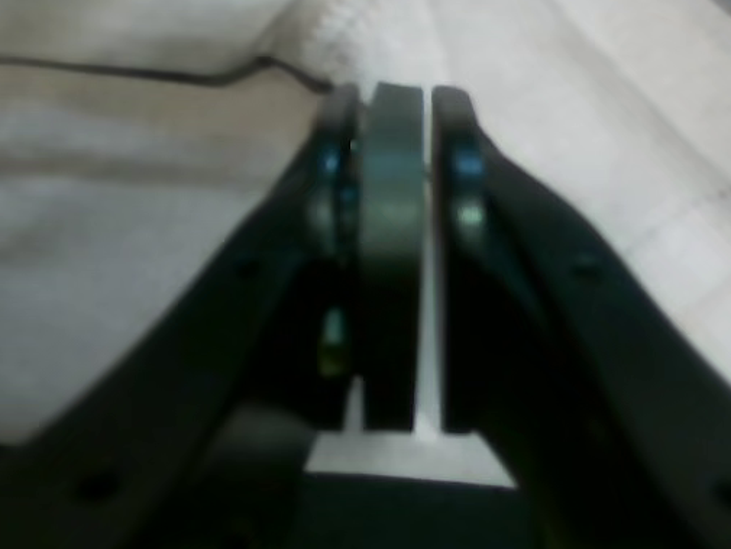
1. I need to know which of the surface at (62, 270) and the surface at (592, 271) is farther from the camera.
the surface at (62, 270)
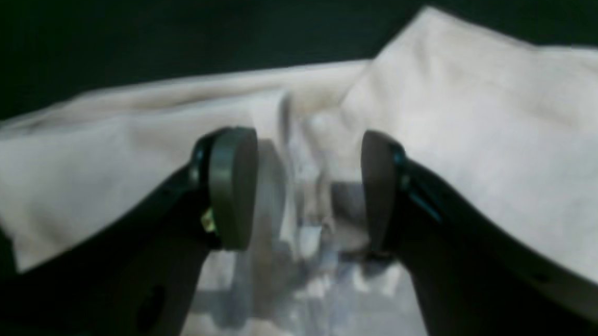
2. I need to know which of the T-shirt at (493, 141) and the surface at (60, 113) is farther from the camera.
the surface at (60, 113)
